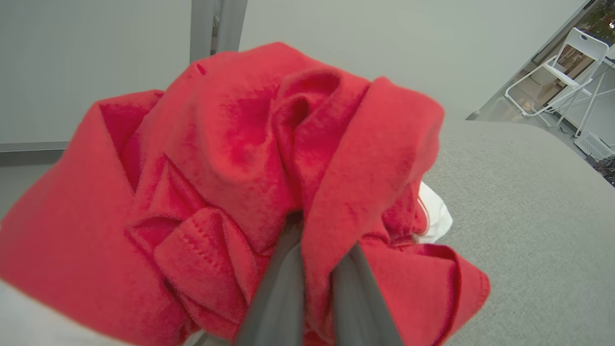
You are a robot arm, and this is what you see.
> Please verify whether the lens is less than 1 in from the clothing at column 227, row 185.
No
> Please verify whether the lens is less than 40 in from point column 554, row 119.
No
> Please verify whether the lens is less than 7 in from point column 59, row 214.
Yes
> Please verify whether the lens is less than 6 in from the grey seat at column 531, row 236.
No
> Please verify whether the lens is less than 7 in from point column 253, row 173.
Yes
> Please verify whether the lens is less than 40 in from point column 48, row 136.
Yes
